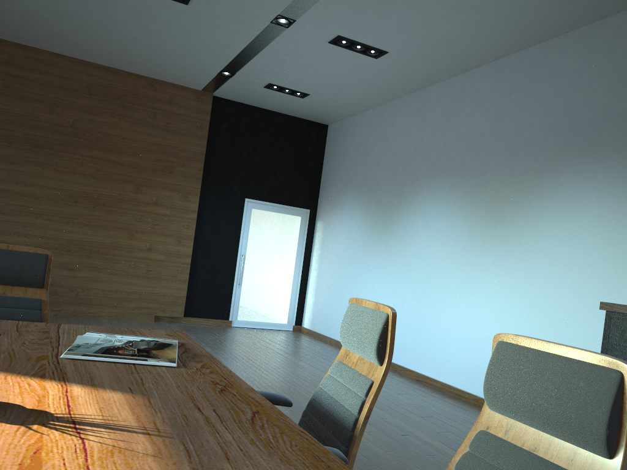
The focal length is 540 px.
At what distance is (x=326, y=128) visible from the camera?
31.7 feet

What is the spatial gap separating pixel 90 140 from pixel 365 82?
4.06 metres

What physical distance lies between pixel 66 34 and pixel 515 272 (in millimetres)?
6156

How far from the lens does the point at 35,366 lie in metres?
1.70

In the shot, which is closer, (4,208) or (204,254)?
(4,208)

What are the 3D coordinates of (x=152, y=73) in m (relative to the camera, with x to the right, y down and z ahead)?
(-2.40, -2.77, 8.06)

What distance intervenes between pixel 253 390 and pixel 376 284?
594 centimetres

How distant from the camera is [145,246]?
8.34m

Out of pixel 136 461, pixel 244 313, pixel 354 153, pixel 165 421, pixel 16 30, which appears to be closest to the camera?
pixel 136 461

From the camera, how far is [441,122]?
265 inches

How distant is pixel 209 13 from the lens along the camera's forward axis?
5749mm

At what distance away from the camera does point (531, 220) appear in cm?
524

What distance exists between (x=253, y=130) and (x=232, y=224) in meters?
1.63

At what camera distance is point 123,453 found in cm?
111

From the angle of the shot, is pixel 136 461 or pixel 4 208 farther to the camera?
pixel 4 208

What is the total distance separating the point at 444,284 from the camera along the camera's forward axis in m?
6.29

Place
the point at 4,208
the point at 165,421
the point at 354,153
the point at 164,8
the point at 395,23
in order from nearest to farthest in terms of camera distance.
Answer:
the point at 165,421, the point at 395,23, the point at 164,8, the point at 4,208, the point at 354,153

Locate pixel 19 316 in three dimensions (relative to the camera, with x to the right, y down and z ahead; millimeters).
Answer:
(-1507, 287, 2779)

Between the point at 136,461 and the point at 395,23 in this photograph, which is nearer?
the point at 136,461

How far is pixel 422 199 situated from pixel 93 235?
189 inches

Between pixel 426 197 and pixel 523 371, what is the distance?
18.6 ft

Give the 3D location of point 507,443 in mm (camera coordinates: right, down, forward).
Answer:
(476, 451, 1329)

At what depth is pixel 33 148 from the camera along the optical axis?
7.63 m
